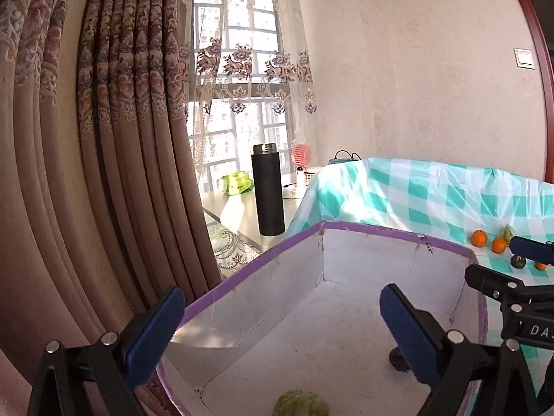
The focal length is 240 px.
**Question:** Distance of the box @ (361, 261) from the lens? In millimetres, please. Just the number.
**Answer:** 365

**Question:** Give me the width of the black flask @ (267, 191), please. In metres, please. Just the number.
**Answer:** 0.065

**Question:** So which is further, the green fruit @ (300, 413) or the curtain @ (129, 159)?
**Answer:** curtain

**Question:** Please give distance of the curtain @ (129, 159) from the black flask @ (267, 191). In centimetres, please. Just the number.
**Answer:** 43.0

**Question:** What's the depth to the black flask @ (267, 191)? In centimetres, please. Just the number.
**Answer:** 54.7

